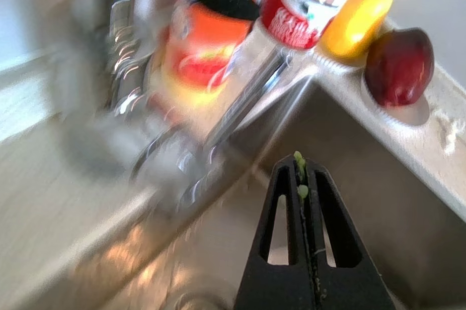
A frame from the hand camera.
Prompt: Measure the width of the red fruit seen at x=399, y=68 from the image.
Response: around 0.08 m

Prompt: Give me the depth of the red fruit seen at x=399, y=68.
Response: around 0.39 m

